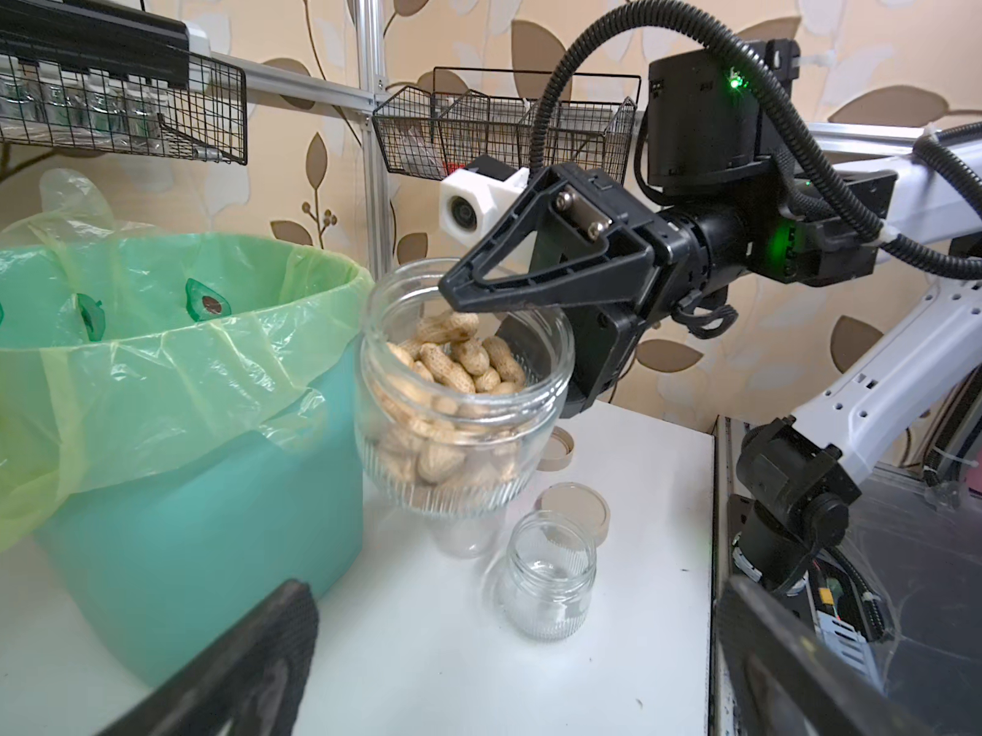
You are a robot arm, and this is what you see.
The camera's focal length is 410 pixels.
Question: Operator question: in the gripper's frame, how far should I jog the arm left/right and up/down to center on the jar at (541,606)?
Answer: right 19 millimetres; down 227 millimetres

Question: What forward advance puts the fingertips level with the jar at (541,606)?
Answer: ~154 millimetres

